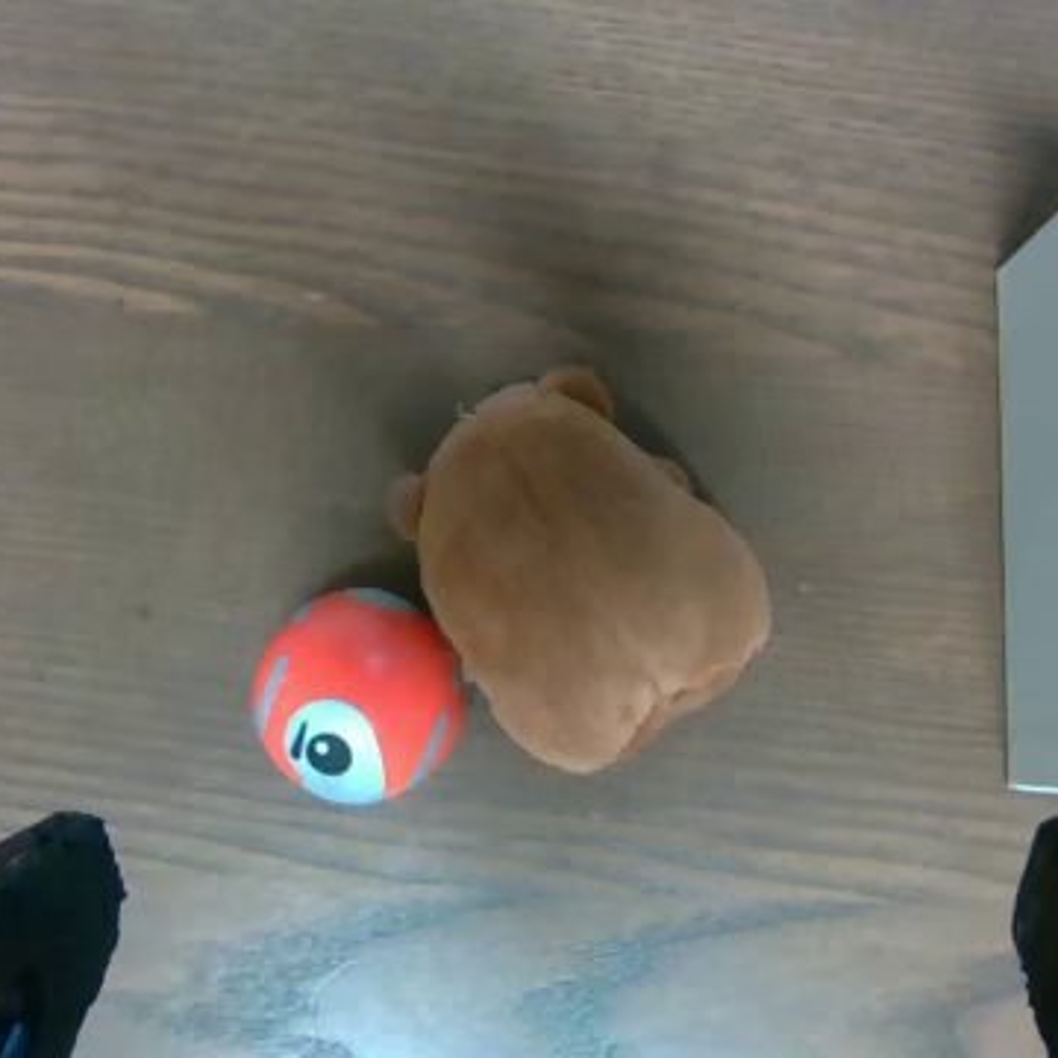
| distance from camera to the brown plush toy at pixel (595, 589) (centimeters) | 22.8 |
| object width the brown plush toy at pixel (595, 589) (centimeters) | 7.1 |
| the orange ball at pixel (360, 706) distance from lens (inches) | 9.6 |
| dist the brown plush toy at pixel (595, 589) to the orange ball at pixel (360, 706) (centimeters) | 6.9 |
